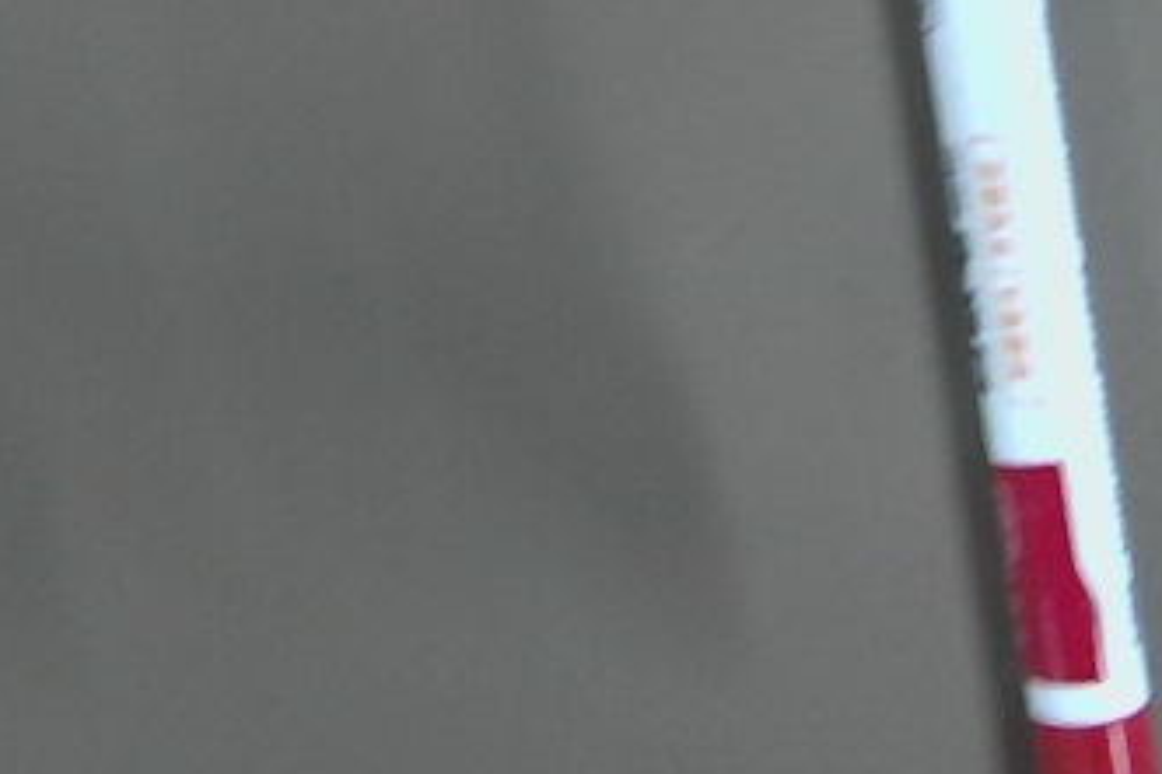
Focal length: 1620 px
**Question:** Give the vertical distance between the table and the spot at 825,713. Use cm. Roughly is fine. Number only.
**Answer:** 0

